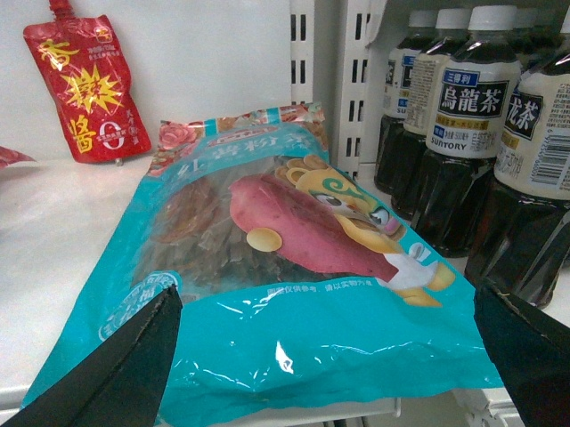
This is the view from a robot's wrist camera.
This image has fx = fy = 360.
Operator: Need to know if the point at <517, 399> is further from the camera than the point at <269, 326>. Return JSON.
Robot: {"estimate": false}
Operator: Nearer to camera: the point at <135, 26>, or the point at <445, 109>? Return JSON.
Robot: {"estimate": "point at <445, 109>"}
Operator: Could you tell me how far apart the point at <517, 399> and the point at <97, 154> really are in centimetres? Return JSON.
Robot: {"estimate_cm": 49.1}
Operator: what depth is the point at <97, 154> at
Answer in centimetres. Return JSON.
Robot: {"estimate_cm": 44.9}
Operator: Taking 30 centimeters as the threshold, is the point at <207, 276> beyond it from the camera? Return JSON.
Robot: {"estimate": false}
